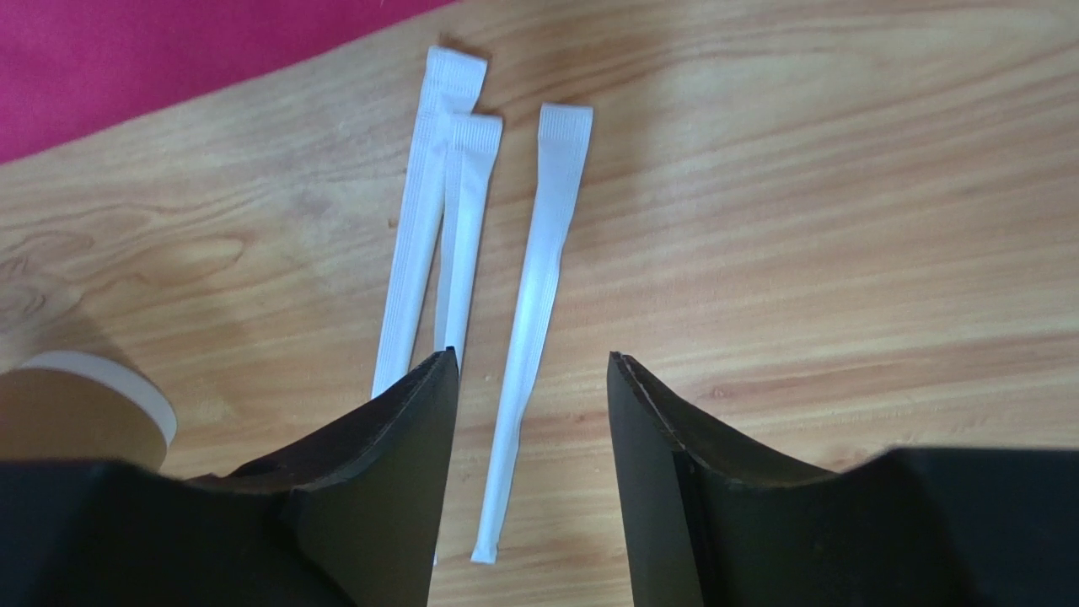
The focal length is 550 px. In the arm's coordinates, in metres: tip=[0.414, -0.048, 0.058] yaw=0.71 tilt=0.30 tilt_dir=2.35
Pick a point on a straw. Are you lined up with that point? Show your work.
Straw: at (545, 252)
Spot straight below the gripper: (534, 289)
Offset right in the image ~ 0.004 m
Offset up in the image ~ 0.014 m
Image right, in the arm's axes = (cos(yaw), sin(yaw)) = (cos(0.71), sin(0.71)) = (0.758, 0.652)
Image up, in the arm's axes = (-sin(yaw), cos(yaw)) = (-0.652, 0.758)
Move = offset right * image right + offset up * image up = 0.004 * (0.758, 0.652) + 0.014 * (-0.652, 0.758) = (-0.006, 0.013) m
Goal = tip + move = (0.414, -0.048) + (-0.006, 0.013) = (0.408, -0.035) m
Distance to move = sqrt((-0.006)**2 + 0.013**2) = 0.014 m
Lined up (within 0.02 m)? 0.014 < 0.02, so yes
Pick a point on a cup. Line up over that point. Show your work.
Cup: at (79, 407)
Spot straight below the gripper: (534, 289)
Offset right in the image ~ -0.170 m
Offset up in the image ~ -0.045 m
Image right, in the arm's axes = (cos(yaw), sin(yaw)) = (cos(0.71), sin(0.71)) = (0.758, 0.652)
Image up, in the arm's axes = (-sin(yaw), cos(yaw)) = (-0.652, 0.758)
Move = offset right * image right + offset up * image up = -0.170 * (0.758, 0.652) + (-0.045) * (-0.652, 0.758) = (-0.100, -0.145) m
Goal = tip + move = (0.414, -0.048) + (-0.100, -0.145) = (0.314, -0.193) m
Distance to move = sqrt((-0.100)**2 + (-0.145)**2) = 0.176 m
Lined up already (within 0.02 m)? 0.176 >= 0.02, so no
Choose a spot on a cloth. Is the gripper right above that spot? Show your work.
Cloth: at (151, 51)
Spot straight below the gripper: (534, 289)
Offset right in the image ~ -0.094 m
Offset up in the image ~ 0.077 m
Image right, in the arm's axes = (cos(yaw), sin(yaw)) = (cos(0.71), sin(0.71)) = (0.758, 0.652)
Image up, in the arm's axes = (-sin(yaw), cos(yaw)) = (-0.652, 0.758)
Move = offset right * image right + offset up * image up = -0.094 * (0.758, 0.652) + 0.077 * (-0.652, 0.758) = (-0.121, -0.003) m
Goal = tip + move = (0.414, -0.048) + (-0.121, -0.003) = (0.293, -0.051) m
Distance to move = sqrt((-0.121)**2 + (-0.003)**2) = 0.121 m
Lined up (within 0.02 m)? 0.121 >= 0.02, so no
